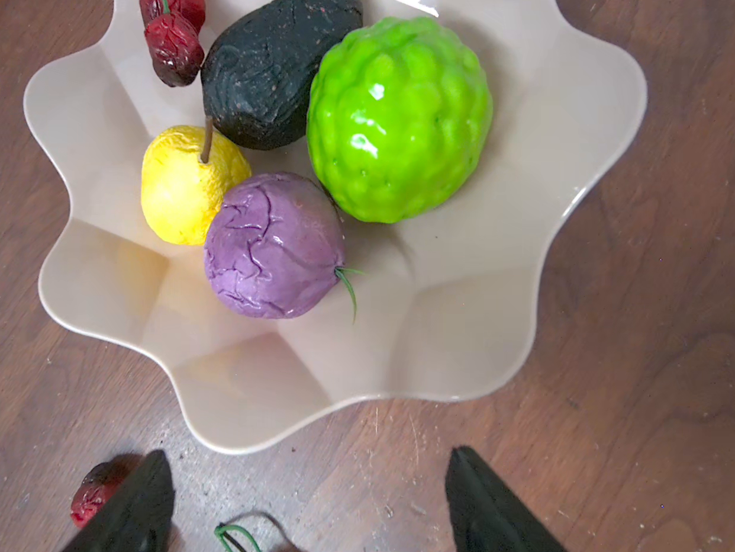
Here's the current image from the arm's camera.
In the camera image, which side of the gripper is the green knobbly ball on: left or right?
Right

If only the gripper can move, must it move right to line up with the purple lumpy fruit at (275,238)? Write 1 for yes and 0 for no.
0

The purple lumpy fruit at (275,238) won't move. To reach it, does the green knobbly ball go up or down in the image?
Down

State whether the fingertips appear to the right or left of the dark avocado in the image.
Right

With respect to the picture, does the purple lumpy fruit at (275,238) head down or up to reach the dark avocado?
Up

